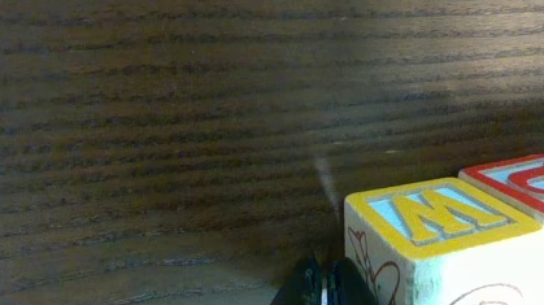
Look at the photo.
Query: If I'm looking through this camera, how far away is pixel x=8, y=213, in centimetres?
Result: approximately 7.8 centimetres
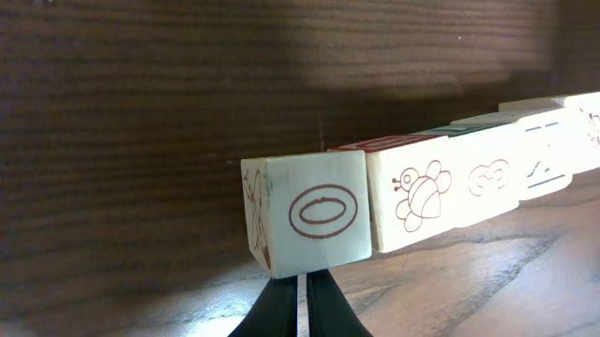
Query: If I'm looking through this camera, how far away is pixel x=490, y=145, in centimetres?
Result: approximately 9.9 centimetres
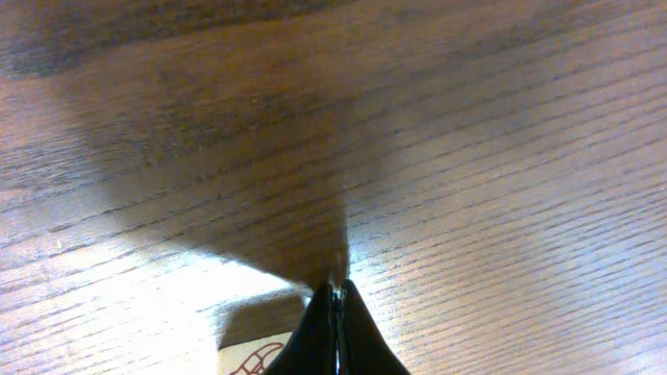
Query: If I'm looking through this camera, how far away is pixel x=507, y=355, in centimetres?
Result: approximately 13.7 centimetres
